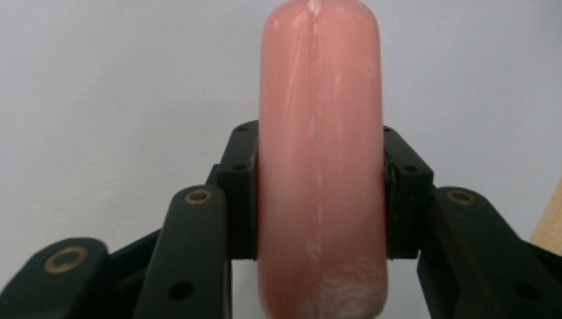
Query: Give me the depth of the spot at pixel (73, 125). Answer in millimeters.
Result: 154 mm.
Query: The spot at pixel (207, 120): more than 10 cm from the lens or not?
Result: Yes.
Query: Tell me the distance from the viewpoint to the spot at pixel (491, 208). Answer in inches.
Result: 2.7 in.
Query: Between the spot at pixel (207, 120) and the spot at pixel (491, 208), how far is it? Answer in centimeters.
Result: 12.4 cm.
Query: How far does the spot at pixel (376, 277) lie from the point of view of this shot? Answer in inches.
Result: 2.9 in.
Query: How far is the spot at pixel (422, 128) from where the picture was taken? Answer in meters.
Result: 0.161 m.
